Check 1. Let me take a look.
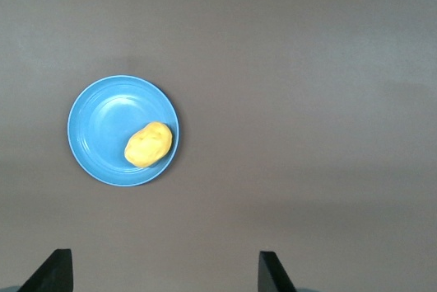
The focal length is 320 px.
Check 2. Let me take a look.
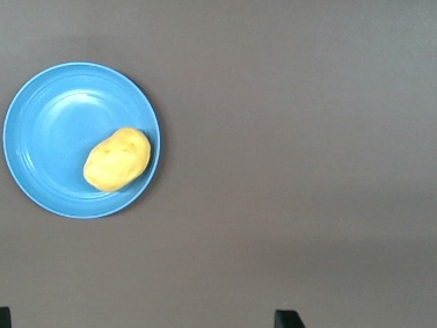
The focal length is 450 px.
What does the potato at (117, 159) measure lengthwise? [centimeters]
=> 8.9 cm.
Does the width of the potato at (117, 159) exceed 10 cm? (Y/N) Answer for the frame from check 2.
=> N.
